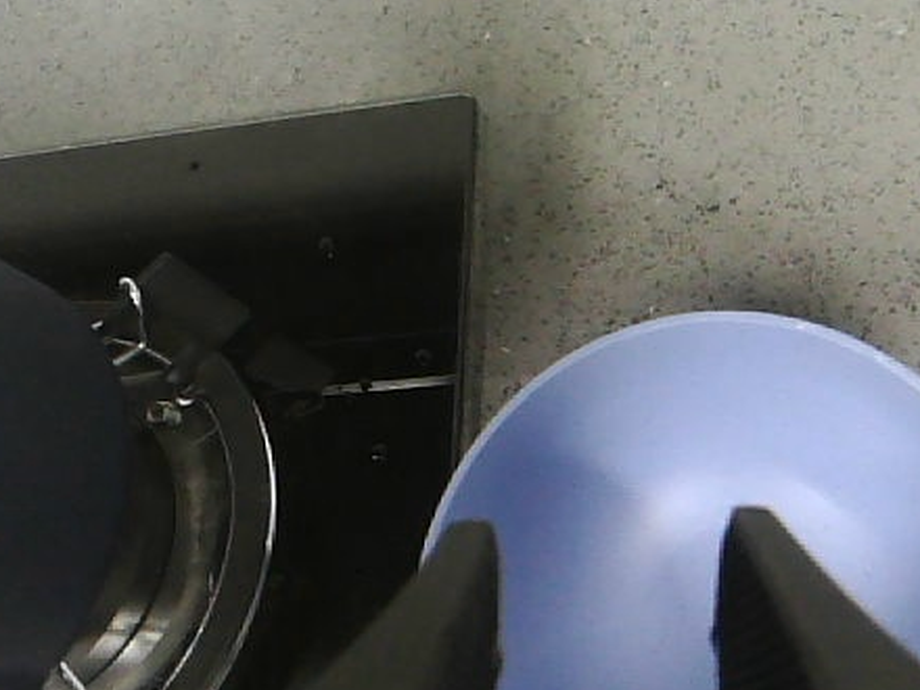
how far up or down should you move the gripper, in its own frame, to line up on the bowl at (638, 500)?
Down: 92 millimeters.
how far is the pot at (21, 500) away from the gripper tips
201 millimeters.
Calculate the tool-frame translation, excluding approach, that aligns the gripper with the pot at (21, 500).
Left: 144 millimeters and down: 62 millimeters.
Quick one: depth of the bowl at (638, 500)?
311 millimeters.
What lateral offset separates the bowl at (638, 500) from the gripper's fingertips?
Right: 9 millimeters.
